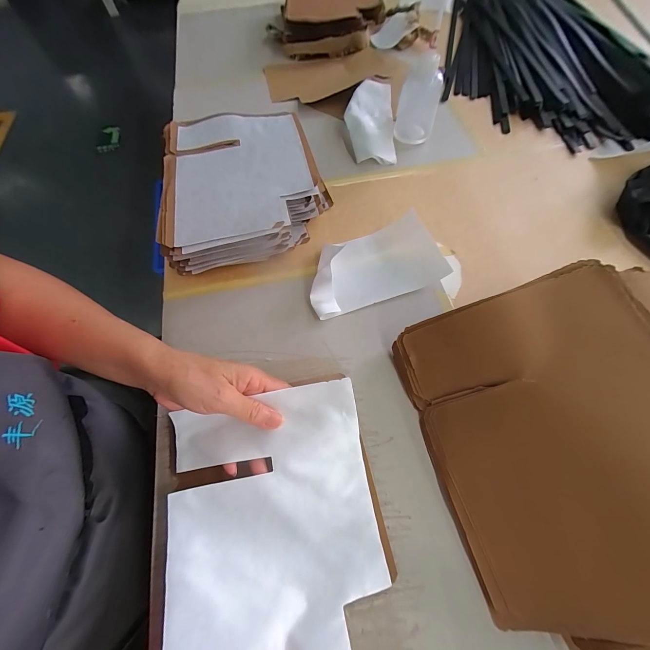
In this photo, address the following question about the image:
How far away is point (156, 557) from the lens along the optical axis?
10.17 inches

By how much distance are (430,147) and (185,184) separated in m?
0.41

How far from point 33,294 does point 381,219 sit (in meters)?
0.42

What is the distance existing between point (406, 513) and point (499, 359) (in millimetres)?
172

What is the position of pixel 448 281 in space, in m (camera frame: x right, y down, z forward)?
(0.161, -0.056, 0.373)

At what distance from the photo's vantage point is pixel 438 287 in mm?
376

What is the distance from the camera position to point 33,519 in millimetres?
196

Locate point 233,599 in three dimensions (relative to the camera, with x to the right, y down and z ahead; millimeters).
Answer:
(-72, 214, 224)

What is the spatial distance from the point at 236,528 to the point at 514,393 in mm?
272

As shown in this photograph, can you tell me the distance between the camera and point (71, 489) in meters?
0.22

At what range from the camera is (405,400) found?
1.052ft

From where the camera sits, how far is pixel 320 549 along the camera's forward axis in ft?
0.83

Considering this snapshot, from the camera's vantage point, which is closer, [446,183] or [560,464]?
[560,464]

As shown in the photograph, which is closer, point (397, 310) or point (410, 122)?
point (397, 310)

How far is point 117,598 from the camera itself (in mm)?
264

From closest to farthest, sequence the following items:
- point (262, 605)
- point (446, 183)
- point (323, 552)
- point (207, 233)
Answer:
1. point (262, 605)
2. point (323, 552)
3. point (207, 233)
4. point (446, 183)

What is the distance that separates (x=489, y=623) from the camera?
0.785ft

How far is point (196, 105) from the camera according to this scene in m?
0.59

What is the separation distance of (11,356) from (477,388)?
1.277ft

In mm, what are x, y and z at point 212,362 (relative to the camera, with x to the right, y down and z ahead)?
(-103, 34, 262)

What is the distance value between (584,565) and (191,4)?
50.03 inches

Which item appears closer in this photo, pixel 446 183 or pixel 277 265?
pixel 277 265

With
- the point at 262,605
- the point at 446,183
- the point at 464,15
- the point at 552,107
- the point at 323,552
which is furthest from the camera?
the point at 464,15
